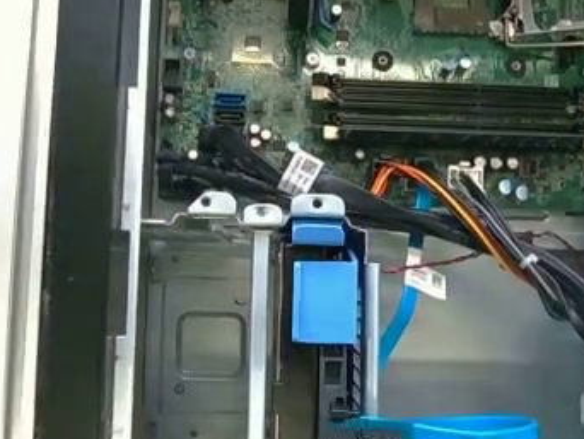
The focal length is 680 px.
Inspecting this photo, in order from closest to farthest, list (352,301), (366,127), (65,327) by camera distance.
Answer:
1. (65,327)
2. (352,301)
3. (366,127)

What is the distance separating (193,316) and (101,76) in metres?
0.191

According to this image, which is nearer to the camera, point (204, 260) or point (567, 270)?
point (567, 270)

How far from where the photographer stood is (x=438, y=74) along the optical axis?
0.371 m

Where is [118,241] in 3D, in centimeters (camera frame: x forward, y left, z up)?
(20.6, 5.2, -0.7)

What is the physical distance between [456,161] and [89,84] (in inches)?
8.49

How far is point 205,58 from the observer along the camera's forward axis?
0.366 m

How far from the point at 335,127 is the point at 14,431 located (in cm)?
23.4

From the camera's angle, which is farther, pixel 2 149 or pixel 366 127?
pixel 2 149

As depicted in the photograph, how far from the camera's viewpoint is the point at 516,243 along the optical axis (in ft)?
1.010

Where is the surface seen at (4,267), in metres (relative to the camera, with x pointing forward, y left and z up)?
(0.372, 0.156, -0.026)

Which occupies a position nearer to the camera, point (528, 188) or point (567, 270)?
point (567, 270)

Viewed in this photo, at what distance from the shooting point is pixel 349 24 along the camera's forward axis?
0.371 metres

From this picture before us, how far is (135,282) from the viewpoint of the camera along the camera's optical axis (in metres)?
0.209

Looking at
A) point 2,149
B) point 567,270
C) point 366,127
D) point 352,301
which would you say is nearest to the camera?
point 352,301

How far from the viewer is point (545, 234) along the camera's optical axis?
37.6 cm

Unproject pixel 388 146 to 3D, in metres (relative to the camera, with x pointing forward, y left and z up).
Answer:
(0.356, -0.051, 0.039)

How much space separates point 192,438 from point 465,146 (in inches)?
8.39

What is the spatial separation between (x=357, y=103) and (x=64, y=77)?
18.4 cm

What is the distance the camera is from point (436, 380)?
37.6cm

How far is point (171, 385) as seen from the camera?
0.367 metres

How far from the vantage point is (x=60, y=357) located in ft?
0.654

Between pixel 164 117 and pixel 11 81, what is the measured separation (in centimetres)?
9.5
